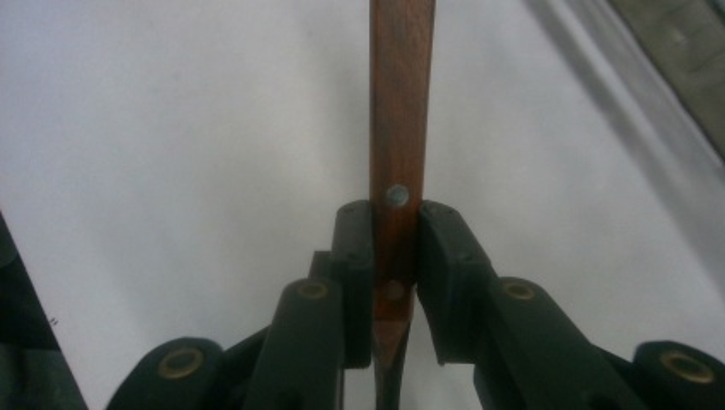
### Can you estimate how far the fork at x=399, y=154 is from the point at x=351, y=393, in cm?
8.7 centimeters.

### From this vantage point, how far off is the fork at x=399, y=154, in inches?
3.2 inches.

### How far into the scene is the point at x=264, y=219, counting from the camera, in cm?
14.2 centimeters.

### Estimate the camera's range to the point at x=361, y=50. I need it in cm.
14.5 centimeters.

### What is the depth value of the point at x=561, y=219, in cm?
13.5 centimeters.

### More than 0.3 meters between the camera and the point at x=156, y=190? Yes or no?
No.

